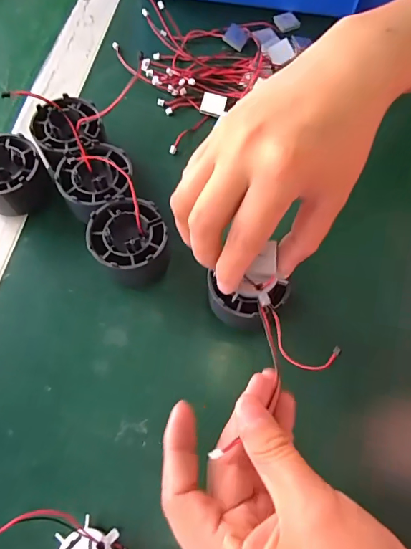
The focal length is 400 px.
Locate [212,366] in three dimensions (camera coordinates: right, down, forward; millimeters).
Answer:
(4, 61, 264)

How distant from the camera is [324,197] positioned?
0.21m

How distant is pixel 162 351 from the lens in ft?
0.88

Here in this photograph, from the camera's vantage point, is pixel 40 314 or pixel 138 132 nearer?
pixel 40 314

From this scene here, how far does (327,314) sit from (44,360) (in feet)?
0.70

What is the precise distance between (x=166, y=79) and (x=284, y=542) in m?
0.35

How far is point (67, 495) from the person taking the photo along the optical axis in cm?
23.1

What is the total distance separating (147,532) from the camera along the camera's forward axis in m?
0.22

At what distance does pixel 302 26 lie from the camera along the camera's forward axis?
0.39 m

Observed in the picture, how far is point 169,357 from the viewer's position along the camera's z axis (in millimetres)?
265

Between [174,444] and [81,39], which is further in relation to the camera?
[81,39]

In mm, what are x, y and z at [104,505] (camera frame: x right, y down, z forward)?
(-59, 134, 230)

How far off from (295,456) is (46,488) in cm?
15.5

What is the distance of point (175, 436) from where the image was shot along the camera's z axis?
0.601ft

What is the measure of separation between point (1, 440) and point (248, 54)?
0.38 metres

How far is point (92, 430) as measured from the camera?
247mm

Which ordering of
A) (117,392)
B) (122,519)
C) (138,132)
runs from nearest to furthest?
(122,519), (117,392), (138,132)

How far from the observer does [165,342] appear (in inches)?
10.61

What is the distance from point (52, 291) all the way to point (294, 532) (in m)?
0.21

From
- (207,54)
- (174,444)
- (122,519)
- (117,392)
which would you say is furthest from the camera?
(207,54)

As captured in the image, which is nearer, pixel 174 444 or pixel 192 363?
pixel 174 444

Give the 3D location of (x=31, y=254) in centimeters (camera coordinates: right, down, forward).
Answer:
(-12.7, -1.5, 29.2)

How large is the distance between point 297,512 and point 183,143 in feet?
0.91
